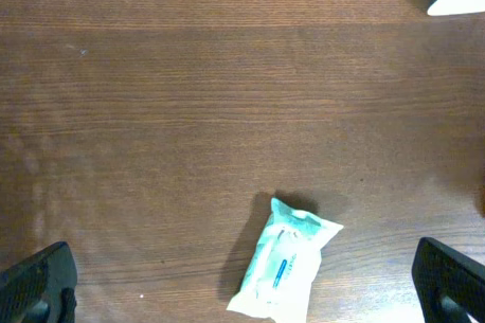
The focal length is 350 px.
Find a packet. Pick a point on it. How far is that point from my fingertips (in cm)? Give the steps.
Where the fingertips would meet: at (243, 259), depth ≈ 9.5 cm
Packet: at (272, 297), depth ≈ 34.7 cm
Ahead = object depth - fingertip depth = 34.7 - 9.5 = 25.2 cm
Right of the fingertips ≈ 2.7 cm
Down from the fingertips ≈ 12.7 cm
Straight-line distance = √(ahead² + right² + down²) = √(25.2² + 2.7² + 12.7²) = 28.3 cm
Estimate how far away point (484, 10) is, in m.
0.385
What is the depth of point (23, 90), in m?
0.353
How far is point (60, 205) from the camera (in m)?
0.358
